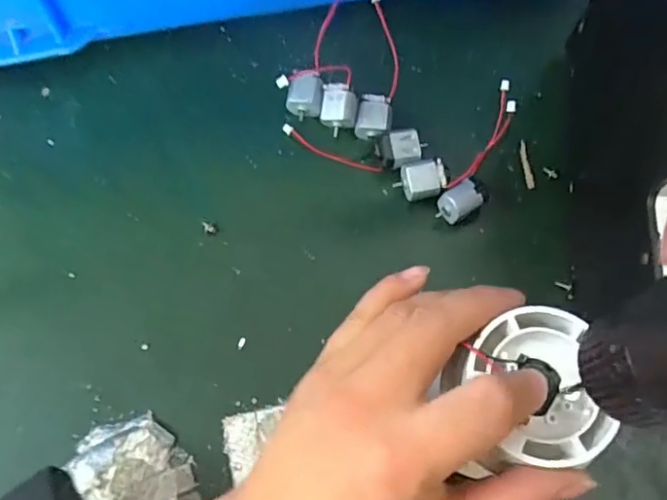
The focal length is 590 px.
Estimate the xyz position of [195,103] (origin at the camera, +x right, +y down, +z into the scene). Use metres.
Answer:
(-0.078, -0.083, 0.333)

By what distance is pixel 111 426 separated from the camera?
27.6 cm

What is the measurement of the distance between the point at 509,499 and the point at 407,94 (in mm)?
226

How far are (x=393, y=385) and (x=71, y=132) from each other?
0.24 m

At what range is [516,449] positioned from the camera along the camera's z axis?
193mm

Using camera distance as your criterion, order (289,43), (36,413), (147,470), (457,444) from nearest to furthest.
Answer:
(457,444), (147,470), (36,413), (289,43)

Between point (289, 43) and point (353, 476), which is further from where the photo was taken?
point (289, 43)

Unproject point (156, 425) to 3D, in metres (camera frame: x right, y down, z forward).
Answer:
(-0.084, 0.083, 0.277)

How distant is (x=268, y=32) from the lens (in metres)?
0.34

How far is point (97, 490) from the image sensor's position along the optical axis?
0.27 metres

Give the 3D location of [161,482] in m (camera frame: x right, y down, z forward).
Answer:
(-0.078, 0.106, 0.269)

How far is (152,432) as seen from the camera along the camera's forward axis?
0.27 metres

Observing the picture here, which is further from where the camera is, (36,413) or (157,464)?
(36,413)

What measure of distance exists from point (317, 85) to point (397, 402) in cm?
19.2

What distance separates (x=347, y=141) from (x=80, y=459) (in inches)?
8.12

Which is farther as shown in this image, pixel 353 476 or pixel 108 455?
pixel 108 455

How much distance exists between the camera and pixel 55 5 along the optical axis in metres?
0.30

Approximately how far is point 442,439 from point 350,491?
0.03m

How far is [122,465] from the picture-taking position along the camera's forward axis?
26.9cm

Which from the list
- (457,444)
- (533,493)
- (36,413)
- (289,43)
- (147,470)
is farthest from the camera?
(289,43)

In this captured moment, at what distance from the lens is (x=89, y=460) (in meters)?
0.27

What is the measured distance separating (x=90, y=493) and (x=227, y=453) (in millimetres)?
63

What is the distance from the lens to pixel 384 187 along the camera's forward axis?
1.042 feet
